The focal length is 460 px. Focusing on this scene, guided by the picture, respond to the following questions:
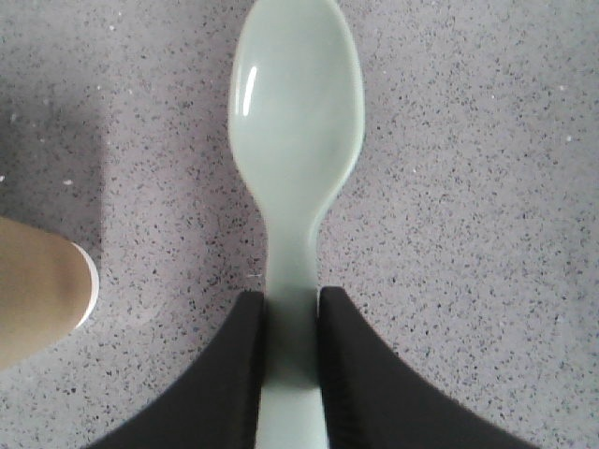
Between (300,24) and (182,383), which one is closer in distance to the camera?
(182,383)

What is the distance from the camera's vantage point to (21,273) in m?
0.18

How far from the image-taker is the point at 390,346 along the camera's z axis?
276mm

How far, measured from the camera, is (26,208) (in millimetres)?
283

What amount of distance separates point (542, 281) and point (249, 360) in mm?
255

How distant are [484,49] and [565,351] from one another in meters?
0.19

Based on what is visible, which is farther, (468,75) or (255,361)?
(468,75)

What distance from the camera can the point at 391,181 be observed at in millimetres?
289

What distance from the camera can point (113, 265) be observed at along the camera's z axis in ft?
0.92

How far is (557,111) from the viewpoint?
29.6 centimetres

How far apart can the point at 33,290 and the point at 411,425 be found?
0.18m

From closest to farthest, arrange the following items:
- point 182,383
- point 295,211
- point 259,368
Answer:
point 182,383
point 259,368
point 295,211

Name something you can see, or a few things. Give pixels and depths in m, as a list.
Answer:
- mint-green spoon (297, 123): 0.129 m

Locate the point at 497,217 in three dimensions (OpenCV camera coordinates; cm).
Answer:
(12.8, 0.7, 28.6)

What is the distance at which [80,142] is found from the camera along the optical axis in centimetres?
28.9

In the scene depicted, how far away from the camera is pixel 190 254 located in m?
0.28

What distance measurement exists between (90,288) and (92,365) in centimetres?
4.7

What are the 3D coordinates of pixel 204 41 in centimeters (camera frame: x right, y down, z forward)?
(-5.5, -10.6, 30.0)
